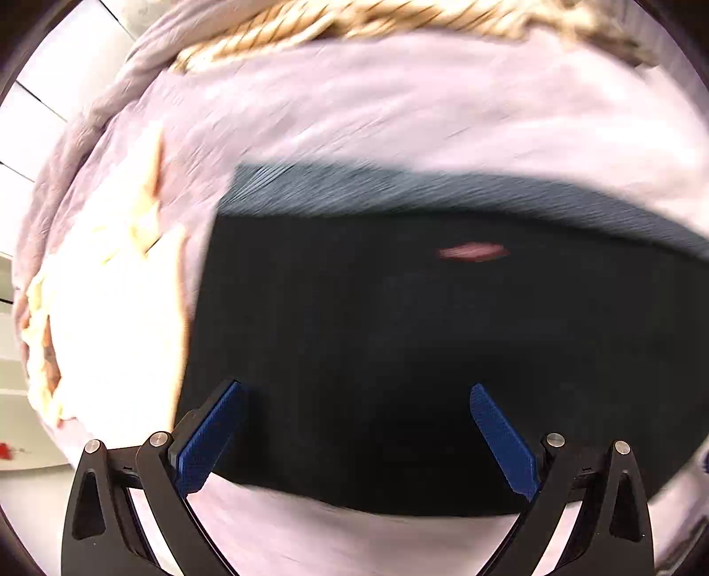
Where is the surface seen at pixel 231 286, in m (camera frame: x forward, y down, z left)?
(0.172, -0.010, 0.083)

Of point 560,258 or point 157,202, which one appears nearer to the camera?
point 560,258

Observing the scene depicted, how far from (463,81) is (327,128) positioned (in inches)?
5.16

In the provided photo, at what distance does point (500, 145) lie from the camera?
0.147 metres

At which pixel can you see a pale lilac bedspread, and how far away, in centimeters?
(399, 102), 17.1 centimeters

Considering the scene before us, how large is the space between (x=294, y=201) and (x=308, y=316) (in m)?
0.078

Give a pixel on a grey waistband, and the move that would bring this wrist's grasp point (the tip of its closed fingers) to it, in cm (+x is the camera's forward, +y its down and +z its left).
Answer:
(443, 195), offset (1.8, -9.7, -5.4)

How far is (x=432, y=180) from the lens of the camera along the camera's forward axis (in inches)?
6.00

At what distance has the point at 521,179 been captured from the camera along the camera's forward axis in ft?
0.458

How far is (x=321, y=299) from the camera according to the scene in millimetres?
157

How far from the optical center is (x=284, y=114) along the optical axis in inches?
7.52

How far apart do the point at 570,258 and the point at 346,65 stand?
256 mm

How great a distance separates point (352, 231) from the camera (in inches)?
6.30

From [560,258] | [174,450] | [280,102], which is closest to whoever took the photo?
[174,450]

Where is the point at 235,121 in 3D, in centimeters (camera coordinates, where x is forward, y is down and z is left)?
(20.2, -17.1, 11.2)

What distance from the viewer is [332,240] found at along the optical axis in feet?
0.530

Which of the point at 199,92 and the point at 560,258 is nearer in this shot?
the point at 560,258

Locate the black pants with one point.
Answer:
[399, 355]

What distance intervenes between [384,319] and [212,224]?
0.148 m

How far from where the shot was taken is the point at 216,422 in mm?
85
